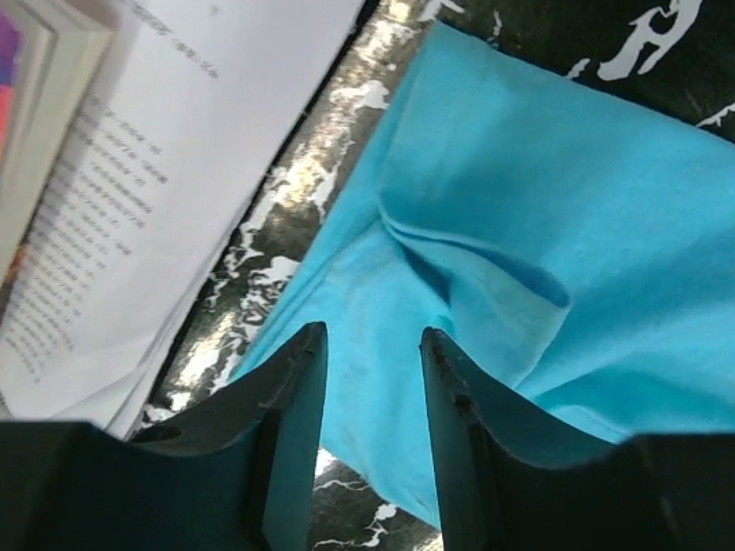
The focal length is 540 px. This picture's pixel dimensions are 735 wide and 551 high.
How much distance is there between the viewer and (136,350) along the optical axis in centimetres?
24.4

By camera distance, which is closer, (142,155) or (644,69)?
(644,69)

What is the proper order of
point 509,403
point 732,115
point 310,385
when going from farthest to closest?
1. point 732,115
2. point 310,385
3. point 509,403

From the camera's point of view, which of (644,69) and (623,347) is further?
(623,347)

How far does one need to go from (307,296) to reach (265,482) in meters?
0.14

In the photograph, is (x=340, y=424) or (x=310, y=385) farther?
(x=340, y=424)

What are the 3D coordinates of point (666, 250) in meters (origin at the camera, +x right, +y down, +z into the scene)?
(0.098, -0.008, 0.174)

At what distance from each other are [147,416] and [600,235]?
0.779 ft

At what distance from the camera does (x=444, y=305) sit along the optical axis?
19.4cm

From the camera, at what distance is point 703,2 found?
0.485ft

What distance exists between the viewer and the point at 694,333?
0.18m

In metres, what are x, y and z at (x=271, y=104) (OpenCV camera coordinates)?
(-0.033, -0.059, 0.186)

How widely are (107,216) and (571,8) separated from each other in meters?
0.19

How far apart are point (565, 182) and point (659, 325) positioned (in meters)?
0.06

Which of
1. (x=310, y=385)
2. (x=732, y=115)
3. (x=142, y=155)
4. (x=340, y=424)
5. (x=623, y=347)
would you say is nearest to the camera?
(x=310, y=385)

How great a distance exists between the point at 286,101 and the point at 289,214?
1.77 inches

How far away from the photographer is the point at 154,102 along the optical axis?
20.0 centimetres

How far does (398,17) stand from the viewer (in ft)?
0.56

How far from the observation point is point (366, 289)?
19.4 centimetres

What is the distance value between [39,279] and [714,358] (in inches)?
11.33

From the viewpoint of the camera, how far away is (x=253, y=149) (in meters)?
0.20

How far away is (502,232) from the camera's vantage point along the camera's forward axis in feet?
0.61

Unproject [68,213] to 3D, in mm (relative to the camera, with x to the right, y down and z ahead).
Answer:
(-129, -27, 234)
